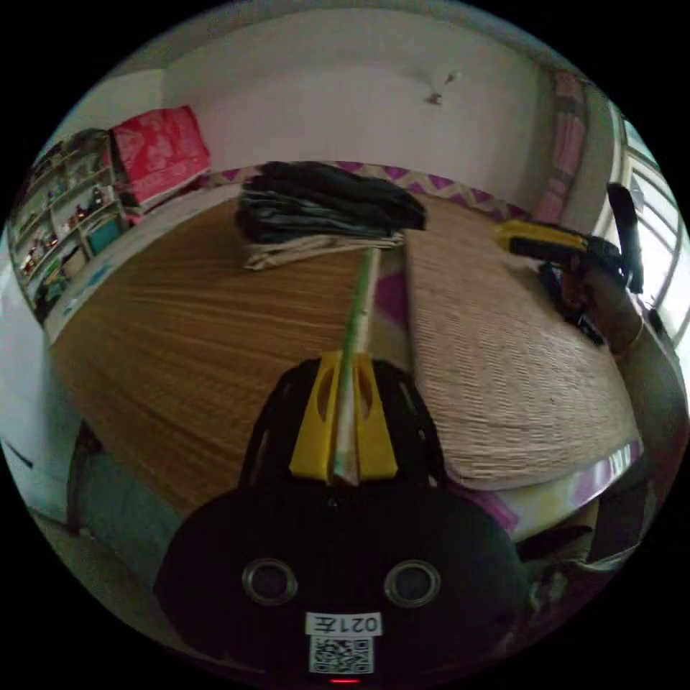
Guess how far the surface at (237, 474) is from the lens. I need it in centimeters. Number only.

18.0

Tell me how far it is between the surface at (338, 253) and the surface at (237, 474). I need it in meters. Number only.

0.509

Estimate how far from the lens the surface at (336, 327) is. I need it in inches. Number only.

13.3

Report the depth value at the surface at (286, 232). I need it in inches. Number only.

16.8

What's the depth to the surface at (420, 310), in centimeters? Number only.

39.6

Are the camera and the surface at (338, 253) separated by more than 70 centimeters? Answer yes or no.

no

